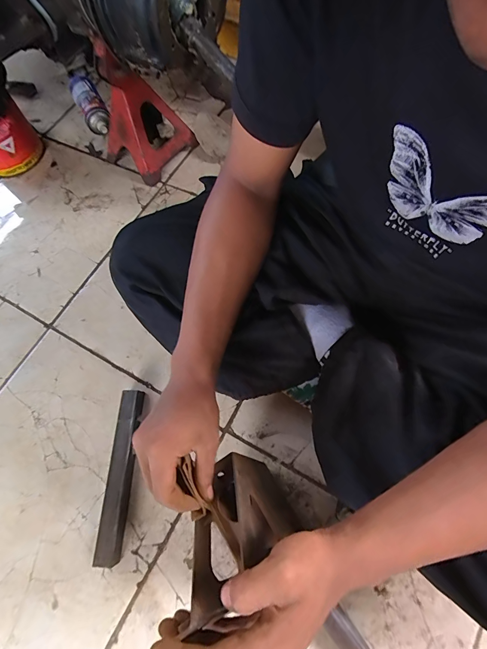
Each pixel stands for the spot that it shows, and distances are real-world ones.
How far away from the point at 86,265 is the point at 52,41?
0.411 meters

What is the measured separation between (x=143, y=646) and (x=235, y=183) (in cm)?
59.8

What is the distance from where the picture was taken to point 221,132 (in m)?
0.706

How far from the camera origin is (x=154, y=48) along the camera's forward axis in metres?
0.442

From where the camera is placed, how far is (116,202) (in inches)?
28.74

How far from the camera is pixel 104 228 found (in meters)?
0.705

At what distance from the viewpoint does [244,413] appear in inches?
21.24

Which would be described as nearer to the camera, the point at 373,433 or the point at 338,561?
the point at 338,561

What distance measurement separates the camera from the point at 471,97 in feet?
0.681

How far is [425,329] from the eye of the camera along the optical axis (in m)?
0.416

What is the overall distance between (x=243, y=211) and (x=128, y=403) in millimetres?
357

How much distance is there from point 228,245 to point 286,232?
0.109 meters

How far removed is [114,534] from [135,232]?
42.2 cm

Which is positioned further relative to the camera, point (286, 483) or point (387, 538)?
point (286, 483)

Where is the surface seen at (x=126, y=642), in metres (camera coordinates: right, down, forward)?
(-0.154, 0.422, 0.431)

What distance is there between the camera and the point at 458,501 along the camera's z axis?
0.259 metres

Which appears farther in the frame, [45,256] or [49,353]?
[45,256]

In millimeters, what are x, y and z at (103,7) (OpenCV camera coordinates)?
(-181, -410, 421)

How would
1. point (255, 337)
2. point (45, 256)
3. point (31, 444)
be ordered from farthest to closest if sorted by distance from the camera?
point (45, 256), point (31, 444), point (255, 337)

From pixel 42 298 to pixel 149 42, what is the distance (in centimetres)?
48.0

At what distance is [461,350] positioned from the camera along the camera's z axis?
15.23 inches

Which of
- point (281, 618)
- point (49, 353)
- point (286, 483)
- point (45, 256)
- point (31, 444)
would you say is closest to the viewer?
point (281, 618)

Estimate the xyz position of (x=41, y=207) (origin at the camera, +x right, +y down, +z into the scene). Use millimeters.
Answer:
(-467, -272, 754)
